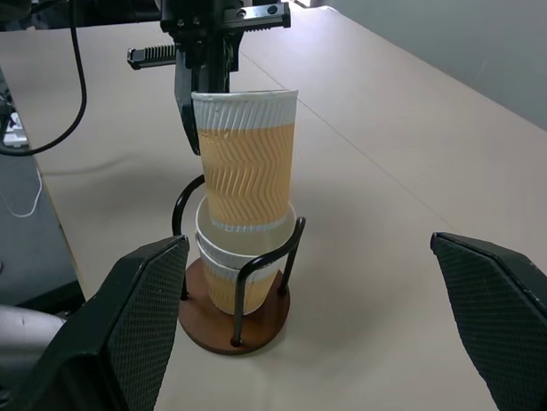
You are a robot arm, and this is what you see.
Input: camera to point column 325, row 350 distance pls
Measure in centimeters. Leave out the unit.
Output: 30.1
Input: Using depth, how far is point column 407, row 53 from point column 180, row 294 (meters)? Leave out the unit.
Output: 0.894
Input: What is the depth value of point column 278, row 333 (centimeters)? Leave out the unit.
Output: 30.6
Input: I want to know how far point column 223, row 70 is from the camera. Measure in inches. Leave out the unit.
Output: 9.1
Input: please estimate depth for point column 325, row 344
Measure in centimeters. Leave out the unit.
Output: 30.4
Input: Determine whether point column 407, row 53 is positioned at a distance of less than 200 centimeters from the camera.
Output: yes
